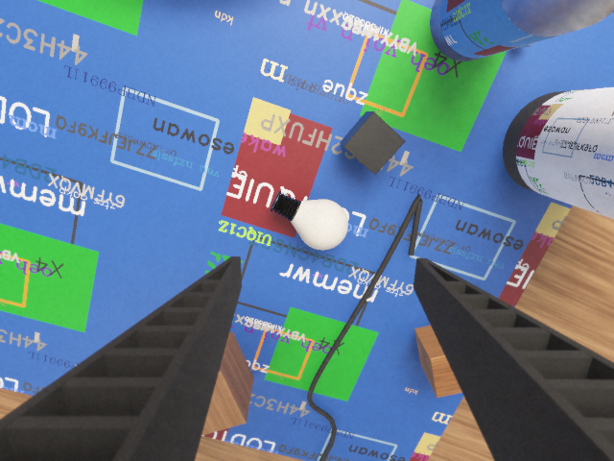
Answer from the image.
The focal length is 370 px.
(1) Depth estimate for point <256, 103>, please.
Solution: 212mm
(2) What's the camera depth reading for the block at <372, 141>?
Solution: 197mm
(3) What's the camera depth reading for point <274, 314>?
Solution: 255mm
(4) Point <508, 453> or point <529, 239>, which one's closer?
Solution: point <508, 453>
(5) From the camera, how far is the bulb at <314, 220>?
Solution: 205mm
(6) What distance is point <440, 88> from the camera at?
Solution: 211mm
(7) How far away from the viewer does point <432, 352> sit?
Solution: 232mm
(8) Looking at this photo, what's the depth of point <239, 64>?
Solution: 205mm
